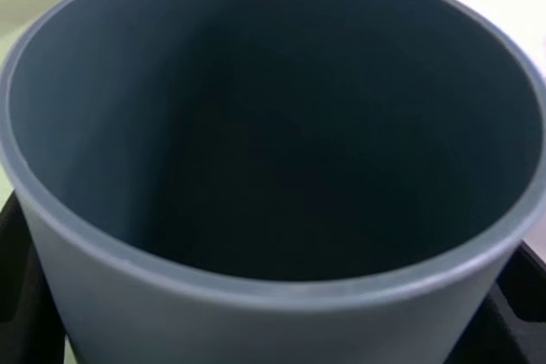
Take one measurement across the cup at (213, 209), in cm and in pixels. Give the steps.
Physical size ≈ 5.5 cm
Endpoints: (24, 211), (543, 208)
Apparent size = √((543 − 24)² + (211 − 208)²) = 519 px
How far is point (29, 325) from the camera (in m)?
0.078
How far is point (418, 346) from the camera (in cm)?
6.1
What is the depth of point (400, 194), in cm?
10.3
